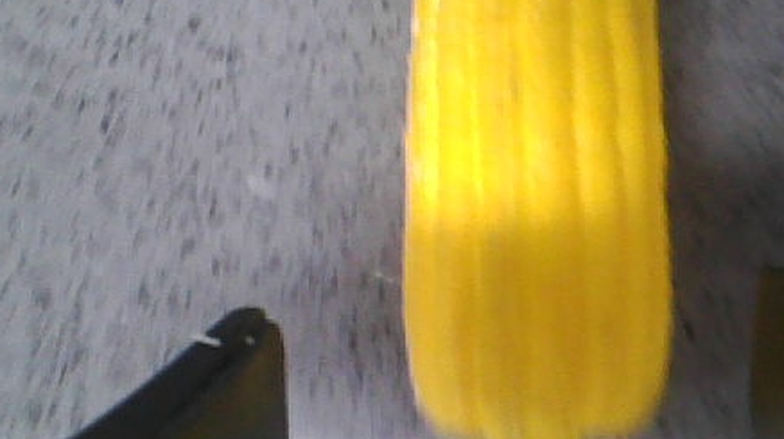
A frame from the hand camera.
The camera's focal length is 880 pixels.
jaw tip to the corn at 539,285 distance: 4 centimetres.
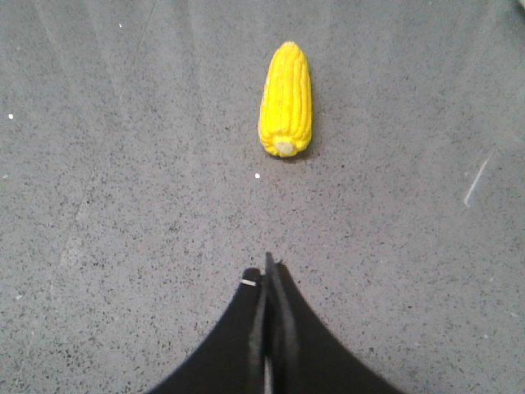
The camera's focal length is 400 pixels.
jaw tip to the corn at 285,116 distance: 27 centimetres.
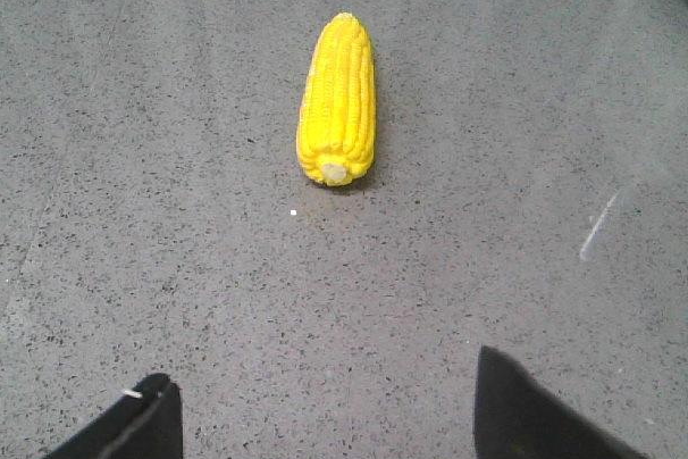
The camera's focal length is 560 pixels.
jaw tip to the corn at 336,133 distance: 25 centimetres.
